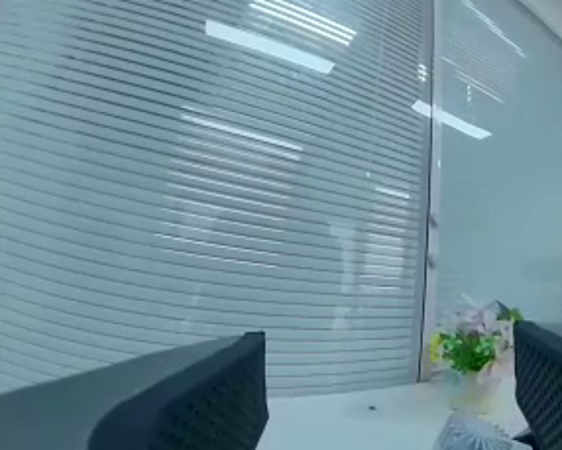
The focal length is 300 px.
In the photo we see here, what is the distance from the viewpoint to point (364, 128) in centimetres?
62.6

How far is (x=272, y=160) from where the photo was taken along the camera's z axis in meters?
0.575

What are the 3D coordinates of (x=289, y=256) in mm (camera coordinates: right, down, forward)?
(15, 59, 565)

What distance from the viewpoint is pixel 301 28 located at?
61.5cm

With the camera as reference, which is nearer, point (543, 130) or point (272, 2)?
point (272, 2)

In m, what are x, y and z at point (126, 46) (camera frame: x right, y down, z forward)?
(-0.324, -0.327, 0.526)

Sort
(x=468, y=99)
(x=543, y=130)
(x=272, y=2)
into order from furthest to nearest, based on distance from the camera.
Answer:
(x=543, y=130), (x=468, y=99), (x=272, y=2)

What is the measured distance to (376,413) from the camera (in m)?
0.449

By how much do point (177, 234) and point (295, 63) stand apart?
424 millimetres

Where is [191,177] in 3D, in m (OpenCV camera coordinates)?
(-0.160, -0.080, 0.541)

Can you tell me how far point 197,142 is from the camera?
0.547 meters

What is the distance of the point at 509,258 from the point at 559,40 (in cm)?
142.0

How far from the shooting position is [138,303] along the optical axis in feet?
1.645

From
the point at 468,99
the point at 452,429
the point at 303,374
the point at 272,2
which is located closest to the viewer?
the point at 452,429

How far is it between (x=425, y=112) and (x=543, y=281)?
686 millimetres

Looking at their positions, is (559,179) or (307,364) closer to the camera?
(307,364)

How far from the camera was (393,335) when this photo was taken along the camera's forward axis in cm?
59.0

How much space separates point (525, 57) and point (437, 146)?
0.796m

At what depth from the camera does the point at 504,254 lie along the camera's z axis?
67.5 cm

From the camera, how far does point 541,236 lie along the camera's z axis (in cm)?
71.9

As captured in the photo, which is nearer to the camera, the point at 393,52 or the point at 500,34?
the point at 393,52

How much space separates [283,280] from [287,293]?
0.086 ft

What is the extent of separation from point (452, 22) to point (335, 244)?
85.3 cm
